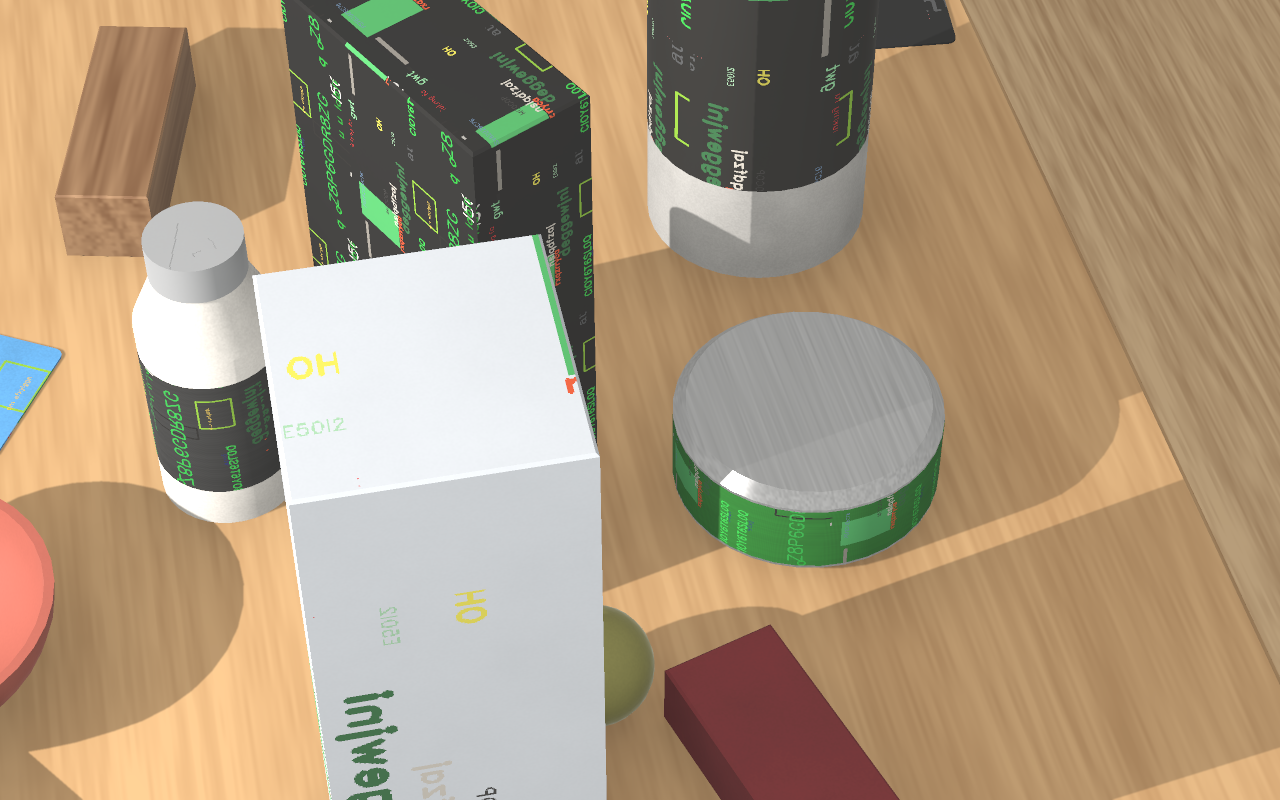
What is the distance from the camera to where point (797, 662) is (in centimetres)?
79.8

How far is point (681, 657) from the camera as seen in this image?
829 millimetres

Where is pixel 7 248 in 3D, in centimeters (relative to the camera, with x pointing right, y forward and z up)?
(-22.0, 95.2, 5.3)

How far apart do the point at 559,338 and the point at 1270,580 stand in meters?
1.10

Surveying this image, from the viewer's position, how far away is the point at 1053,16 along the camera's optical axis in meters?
2.02

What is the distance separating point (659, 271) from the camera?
94.3 centimetres

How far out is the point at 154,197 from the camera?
93.9 centimetres

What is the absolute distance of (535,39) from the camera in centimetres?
102.9

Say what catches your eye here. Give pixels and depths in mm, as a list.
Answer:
- can (807, 439): 843 mm
- box (442, 523): 613 mm

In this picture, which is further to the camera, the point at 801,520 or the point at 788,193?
the point at 788,193

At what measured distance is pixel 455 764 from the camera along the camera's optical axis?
0.68 metres

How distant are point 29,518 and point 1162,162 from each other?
119.5 cm

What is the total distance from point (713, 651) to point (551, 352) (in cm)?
19.6

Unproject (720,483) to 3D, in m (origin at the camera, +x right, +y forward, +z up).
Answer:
(0.025, 0.836, -0.025)

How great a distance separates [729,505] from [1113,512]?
126 millimetres

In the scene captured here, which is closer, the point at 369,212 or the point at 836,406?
the point at 369,212

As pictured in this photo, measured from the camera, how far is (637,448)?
88.7 cm

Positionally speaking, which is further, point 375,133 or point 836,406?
point 836,406
